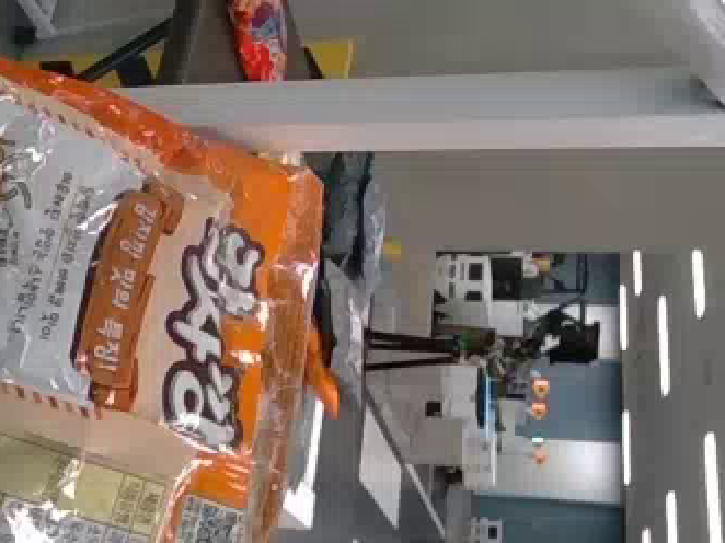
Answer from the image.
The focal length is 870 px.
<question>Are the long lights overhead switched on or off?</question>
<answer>Switched on</answer>
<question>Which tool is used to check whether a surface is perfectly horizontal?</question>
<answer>A spirit level</answer>
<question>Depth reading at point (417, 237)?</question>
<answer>7.9 feet.</answer>
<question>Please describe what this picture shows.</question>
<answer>The picture, which appears turned on its side, shows a shiny orange package with Korean lettering close to the camera, with a smaller red package and an indoor workspace with equipment beyond it.</answer>
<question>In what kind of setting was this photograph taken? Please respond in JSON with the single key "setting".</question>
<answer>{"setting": "indoor workspace"}</answer>
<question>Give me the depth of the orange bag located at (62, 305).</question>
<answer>0.6 feet.</answer>
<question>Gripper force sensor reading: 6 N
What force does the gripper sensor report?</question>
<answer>The gripper sensor reports a force of 6 N.</answer>
